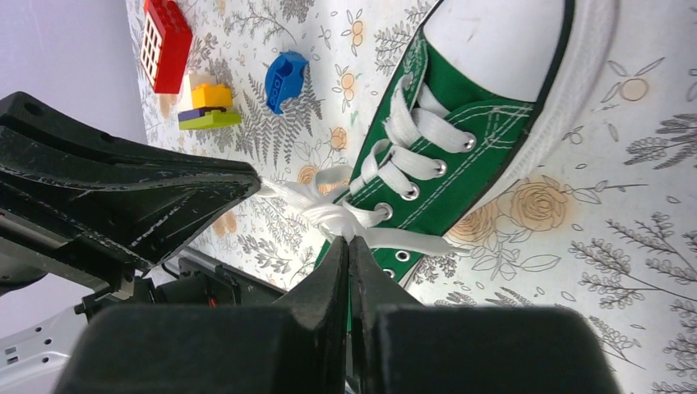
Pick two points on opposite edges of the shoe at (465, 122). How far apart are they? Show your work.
True size ≈ 8.7 cm
Edge pixels: (401, 60), (522, 177)
Apparent size = √((522 − 401)² + (177 − 60)²) = 168 px
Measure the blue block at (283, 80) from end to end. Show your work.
True size ≈ 5.2 cm
Edge pixels: (274, 113), (293, 51)
Apparent size = √((293 − 274)² + (113 − 51)²) = 65 px
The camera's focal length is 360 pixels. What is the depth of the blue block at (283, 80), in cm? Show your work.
Depth = focal length × true size ÷ apparent size = 360 × 5.2 ÷ 65 = 28.8 cm
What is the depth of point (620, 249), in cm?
16.2
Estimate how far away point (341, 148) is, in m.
0.282
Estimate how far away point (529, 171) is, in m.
0.184
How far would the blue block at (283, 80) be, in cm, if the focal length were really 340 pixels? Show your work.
Depth = focal length × true size ÷ apparent size = 340 × 5.2 ÷ 65 = 27.2 cm
